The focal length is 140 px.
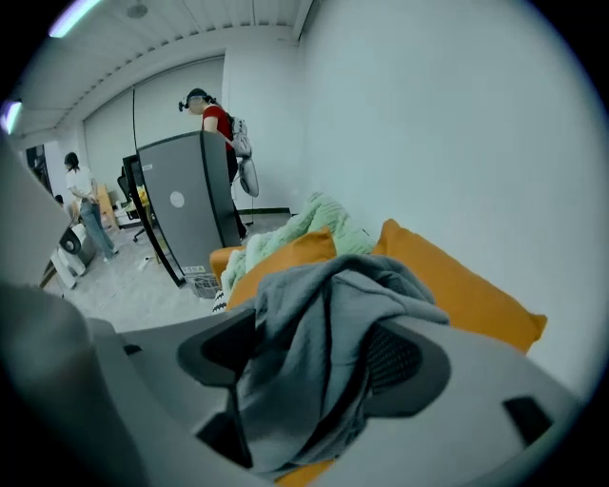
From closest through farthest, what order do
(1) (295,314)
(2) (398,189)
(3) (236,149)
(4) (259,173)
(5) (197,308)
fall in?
(1) (295,314)
(2) (398,189)
(5) (197,308)
(3) (236,149)
(4) (259,173)

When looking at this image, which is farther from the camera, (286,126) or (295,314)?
(286,126)

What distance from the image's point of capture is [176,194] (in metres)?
0.47

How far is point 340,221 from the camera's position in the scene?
411 mm

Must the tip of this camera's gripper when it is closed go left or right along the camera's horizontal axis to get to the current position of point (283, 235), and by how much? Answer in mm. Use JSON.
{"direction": "left", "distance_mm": 59}

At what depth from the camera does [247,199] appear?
5.925 ft

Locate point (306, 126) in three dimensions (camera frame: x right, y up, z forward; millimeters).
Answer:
(10, 1036, 1077)

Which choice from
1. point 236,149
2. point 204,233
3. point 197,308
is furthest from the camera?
point 236,149

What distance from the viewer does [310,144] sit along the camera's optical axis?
1045 mm

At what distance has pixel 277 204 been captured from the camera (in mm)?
1905

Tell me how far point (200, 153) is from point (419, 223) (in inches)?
29.51

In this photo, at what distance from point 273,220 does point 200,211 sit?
1.31 metres

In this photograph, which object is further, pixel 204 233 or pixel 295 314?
pixel 204 233

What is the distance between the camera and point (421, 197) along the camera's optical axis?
0.924ft

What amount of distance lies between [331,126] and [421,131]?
58.9 centimetres

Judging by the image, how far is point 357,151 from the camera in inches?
19.66

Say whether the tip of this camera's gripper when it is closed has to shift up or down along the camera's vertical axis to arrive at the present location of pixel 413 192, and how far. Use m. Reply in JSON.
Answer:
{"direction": "up", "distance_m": 0.177}

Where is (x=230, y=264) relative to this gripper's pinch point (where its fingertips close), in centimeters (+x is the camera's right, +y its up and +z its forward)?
(-26.1, -3.0, 36.7)

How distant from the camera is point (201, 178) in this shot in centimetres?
47.3

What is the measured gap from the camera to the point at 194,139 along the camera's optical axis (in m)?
0.38

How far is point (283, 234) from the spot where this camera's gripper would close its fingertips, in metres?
0.32

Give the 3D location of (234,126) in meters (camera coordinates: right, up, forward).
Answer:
(-0.547, 0.890, 0.855)

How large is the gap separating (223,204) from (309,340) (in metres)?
0.78

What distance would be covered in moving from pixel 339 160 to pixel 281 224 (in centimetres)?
124.5

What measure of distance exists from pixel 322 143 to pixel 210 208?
30.39 inches

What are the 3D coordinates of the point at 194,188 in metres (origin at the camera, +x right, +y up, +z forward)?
(-0.460, 0.219, 0.486)

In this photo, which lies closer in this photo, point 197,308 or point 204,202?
point 204,202
